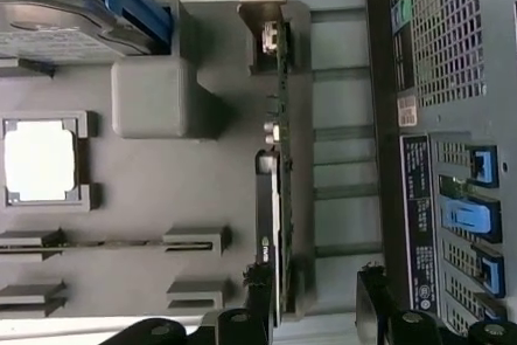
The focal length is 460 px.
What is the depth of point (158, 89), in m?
0.164
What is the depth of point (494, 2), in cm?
15.7
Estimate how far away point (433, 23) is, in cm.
22.0
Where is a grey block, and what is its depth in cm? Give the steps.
Position in the image: (160, 102)
Edges: (169, 56), (169, 138)
Size in pixels = 138 - 56 = 82 px
Real size ≈ 2.9 cm
Distance from the camera = focal length · real size / size in pixels = 460 · 2.9 / 82 = 16.3 cm
